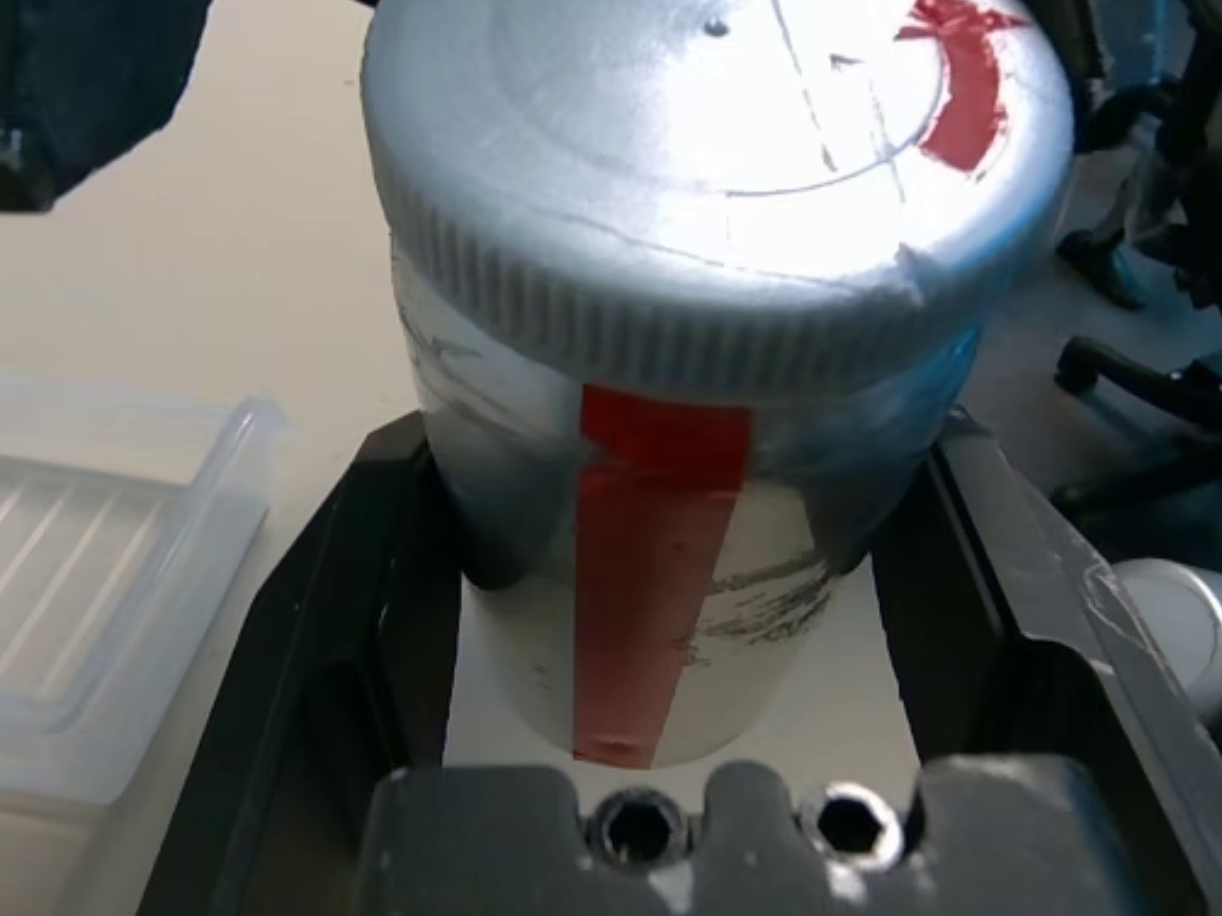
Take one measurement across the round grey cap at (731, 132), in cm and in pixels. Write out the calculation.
Actual span ≈ 5.0 cm
Edges: (368, 132), (1070, 132)
Span in the image = 1070 - 368 = 702 px
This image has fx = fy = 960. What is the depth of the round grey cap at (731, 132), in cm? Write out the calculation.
Distance from the camera = focal length * actual span / span in the image = 960 * 5.0 / 702 = 6.8 cm
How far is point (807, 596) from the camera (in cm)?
10.0
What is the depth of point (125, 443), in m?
0.268
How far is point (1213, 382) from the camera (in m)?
1.291
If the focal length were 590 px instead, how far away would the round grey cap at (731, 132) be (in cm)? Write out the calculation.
Distance from the camera = focal length * actual span / span in the image = 590 * 5.0 / 702 = 4.2 cm
